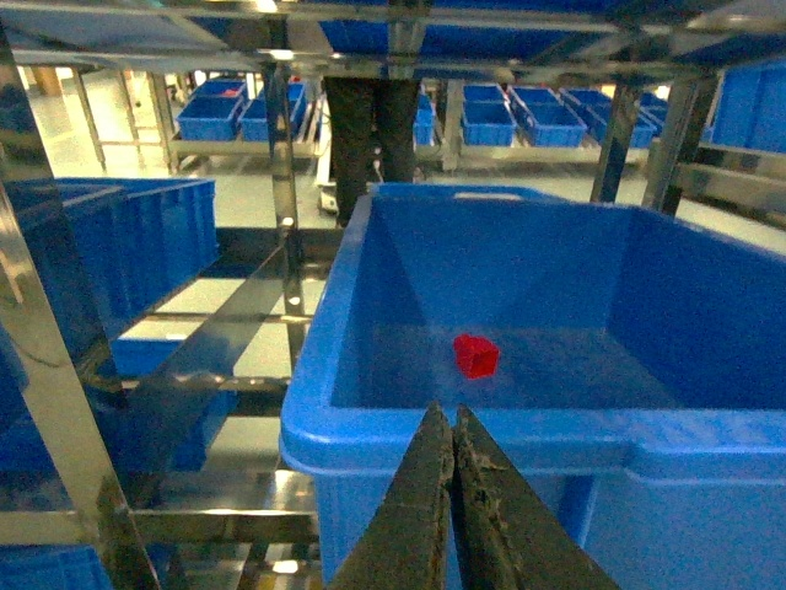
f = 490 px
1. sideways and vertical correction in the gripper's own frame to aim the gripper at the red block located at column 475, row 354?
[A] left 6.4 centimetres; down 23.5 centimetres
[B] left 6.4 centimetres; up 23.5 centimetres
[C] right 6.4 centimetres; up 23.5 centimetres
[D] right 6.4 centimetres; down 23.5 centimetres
D
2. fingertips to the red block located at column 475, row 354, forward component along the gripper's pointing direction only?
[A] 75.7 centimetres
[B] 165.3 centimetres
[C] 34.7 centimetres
C
